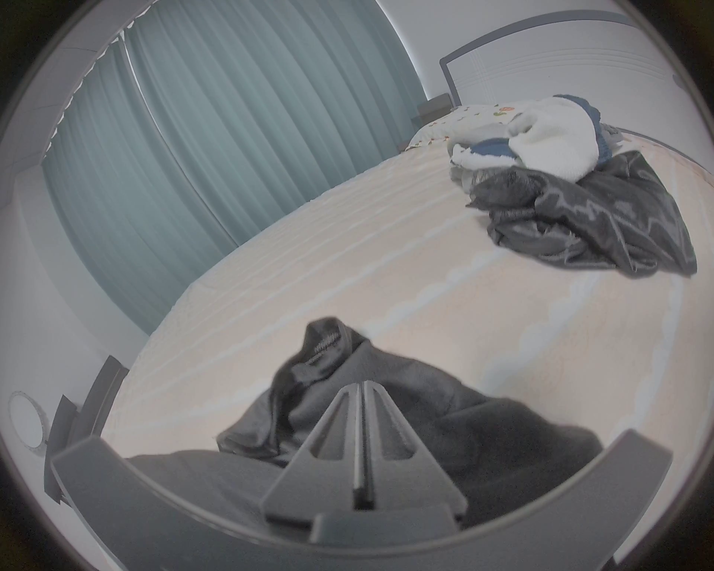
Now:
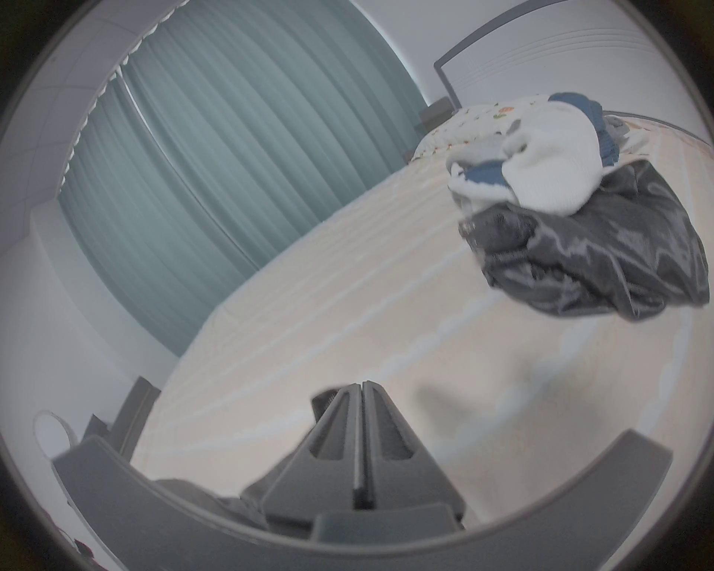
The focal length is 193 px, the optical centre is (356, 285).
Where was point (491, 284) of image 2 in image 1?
[497, 243]
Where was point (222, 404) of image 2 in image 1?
[194, 373]
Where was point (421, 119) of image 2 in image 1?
[419, 112]
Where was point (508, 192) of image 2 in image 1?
[515, 161]
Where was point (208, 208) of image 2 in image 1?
[193, 179]
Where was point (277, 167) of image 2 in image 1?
[270, 143]
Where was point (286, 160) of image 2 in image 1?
[280, 136]
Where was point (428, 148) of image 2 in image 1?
[424, 138]
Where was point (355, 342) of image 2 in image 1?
[354, 296]
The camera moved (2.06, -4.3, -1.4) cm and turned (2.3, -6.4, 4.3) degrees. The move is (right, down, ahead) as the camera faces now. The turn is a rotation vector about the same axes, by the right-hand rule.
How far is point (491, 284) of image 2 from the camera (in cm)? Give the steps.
Match in image 1: (497, 243)
Lens distortion: too large to triangulate
Estimated depth ≈ 15.1 cm
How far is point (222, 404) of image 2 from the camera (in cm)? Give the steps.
Match in image 1: (194, 373)
Lens distortion: too large to triangulate
Estimated depth ≈ 25.3 cm
